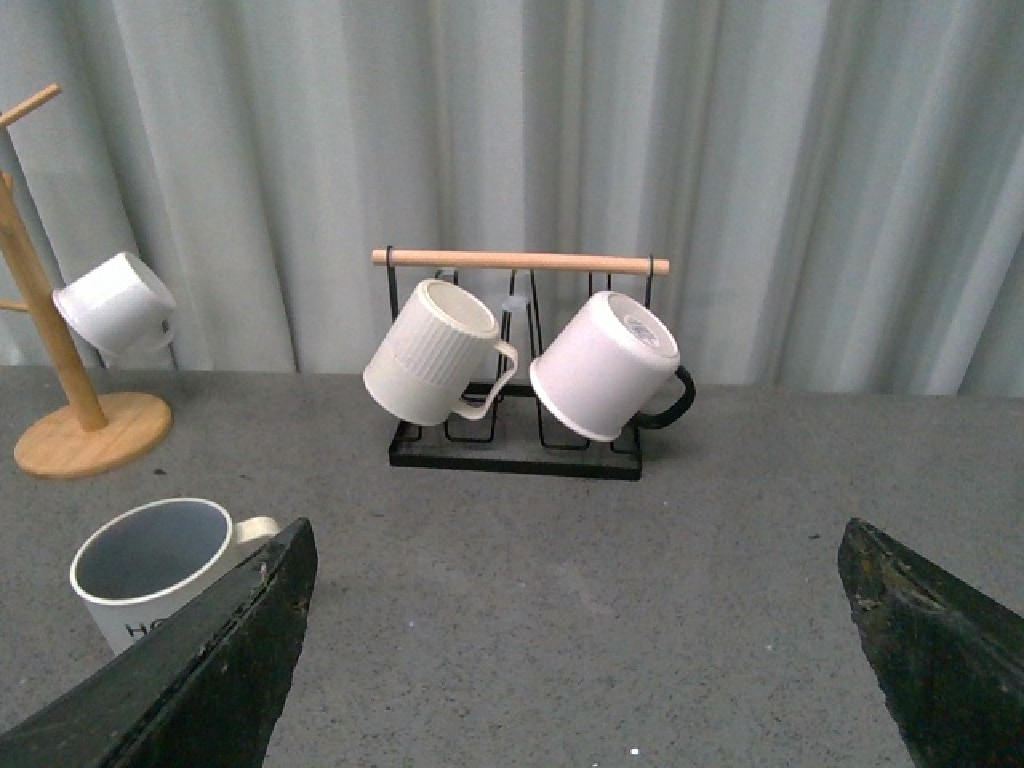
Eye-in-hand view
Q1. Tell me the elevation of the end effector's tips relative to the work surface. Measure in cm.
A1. about 28.1 centimeters

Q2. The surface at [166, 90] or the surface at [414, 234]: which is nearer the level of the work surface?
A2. the surface at [414, 234]

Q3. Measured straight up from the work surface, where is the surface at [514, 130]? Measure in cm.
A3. about 26.3 centimeters

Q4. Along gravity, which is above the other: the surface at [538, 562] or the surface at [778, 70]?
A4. the surface at [778, 70]

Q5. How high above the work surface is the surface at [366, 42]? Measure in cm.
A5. about 33.5 centimeters

